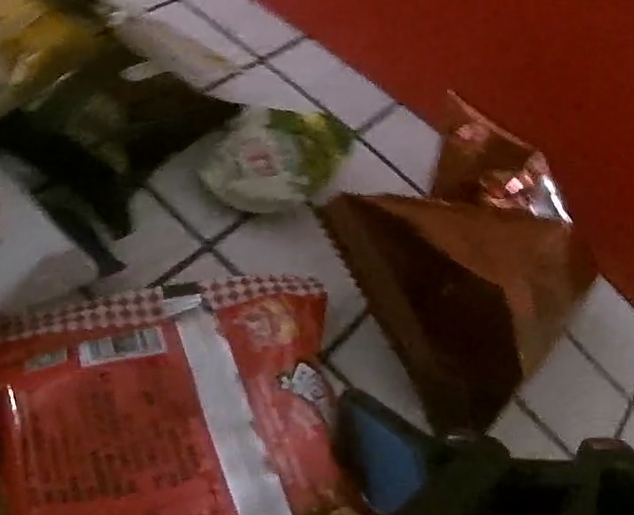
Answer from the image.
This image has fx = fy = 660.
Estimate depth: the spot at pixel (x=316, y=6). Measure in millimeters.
252 mm.
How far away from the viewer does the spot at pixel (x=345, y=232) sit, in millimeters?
167 mm.
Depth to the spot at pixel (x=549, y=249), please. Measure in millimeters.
172 mm.
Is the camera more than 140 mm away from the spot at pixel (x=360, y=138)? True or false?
True.
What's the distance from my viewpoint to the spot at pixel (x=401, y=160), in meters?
0.243 m.
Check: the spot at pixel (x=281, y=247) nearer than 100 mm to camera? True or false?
False.
